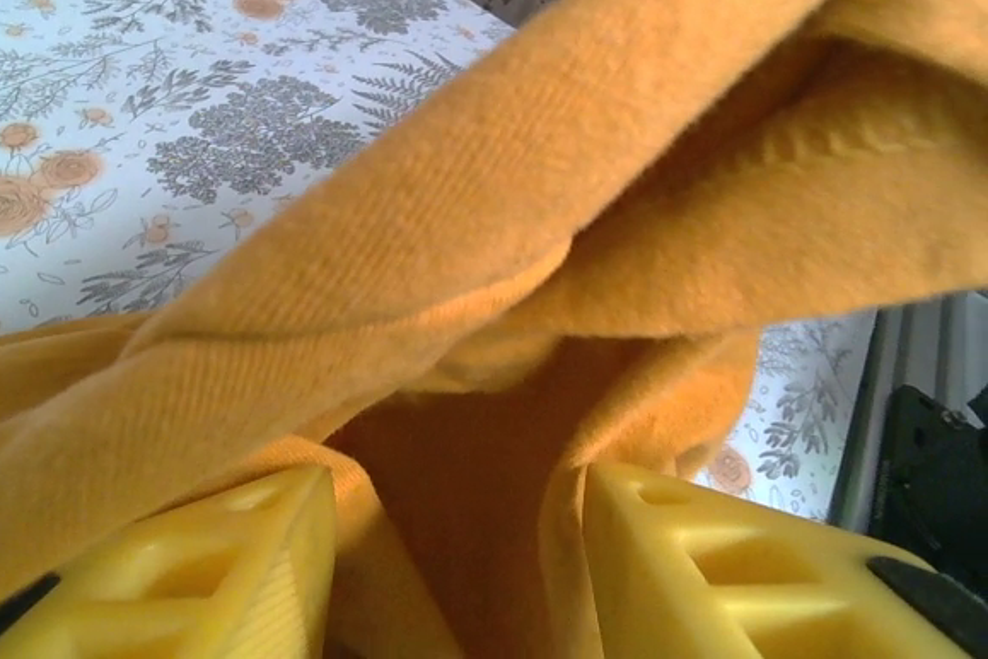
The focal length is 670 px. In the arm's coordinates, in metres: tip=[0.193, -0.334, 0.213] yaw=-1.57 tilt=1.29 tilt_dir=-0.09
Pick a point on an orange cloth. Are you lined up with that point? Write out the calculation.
Orange cloth: at (668, 91)
Spot straight below the gripper: (460, 493)
Offset right in the image ≈ -0.001 m
Offset up in the image ≈ 0.004 m
Image right, in the arm's axes = (cos(yaw), sin(yaw)) = (cos(-1.57), sin(-1.57)) = (0.001, -1.000)
Image up, in the arm's axes = (-sin(yaw), cos(yaw)) = (1.000, 0.001)
Move = offset right * image right + offset up * image up = -0.001 * (0.001, -1.000) + 0.004 * (1.000, 0.001) = (0.004, 0.001) m
New position = tip + move = (0.193, -0.334) + (0.004, 0.001) = (0.197, -0.333) m
Distance to move = sqrt(0.004^2 + 0.001^2) = 0.004 m
Lined up (within 0.02 m)? 0.004 < 0.02, so yes
